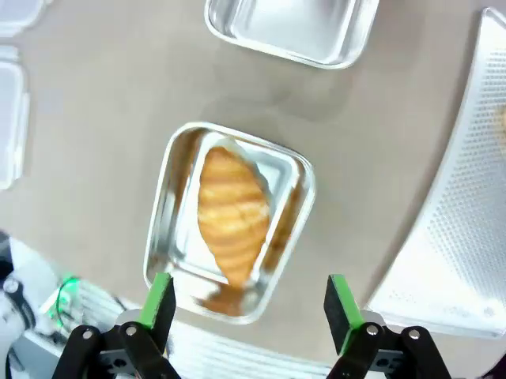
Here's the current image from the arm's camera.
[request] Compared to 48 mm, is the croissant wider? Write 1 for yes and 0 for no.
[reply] 1
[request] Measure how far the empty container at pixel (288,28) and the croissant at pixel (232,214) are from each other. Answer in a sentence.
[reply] A straight line from the empty container to the croissant would be 181 mm long.
